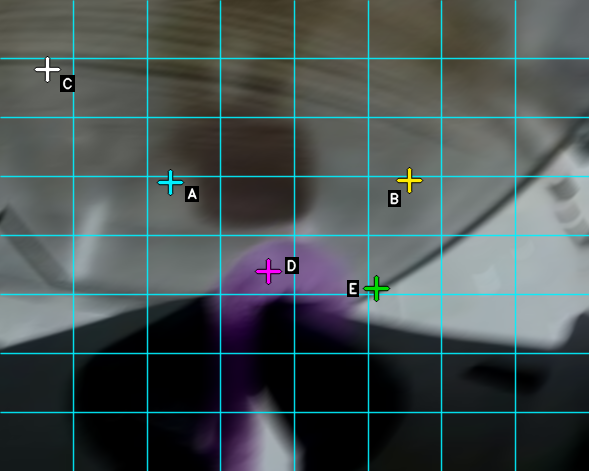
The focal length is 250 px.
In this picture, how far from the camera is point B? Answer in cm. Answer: The range from the camera to point B is 14.9 cm.
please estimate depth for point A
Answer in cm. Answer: The camera sees point A at a depth of 10.2 cm.
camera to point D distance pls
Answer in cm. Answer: In this image, the depth of point D is roughly 9.7 cm.
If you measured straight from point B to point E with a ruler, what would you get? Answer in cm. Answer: Straight-line distance, point B to point E: 19.1 cm.
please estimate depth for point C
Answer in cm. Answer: Point C lies at roughly 4.9 cm from the camera.
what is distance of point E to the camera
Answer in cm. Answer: The camera sees point E at a depth of 31.4 cm.
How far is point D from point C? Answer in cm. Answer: In the real scene, point D and point C are separated by 11.3 cm, point to point.
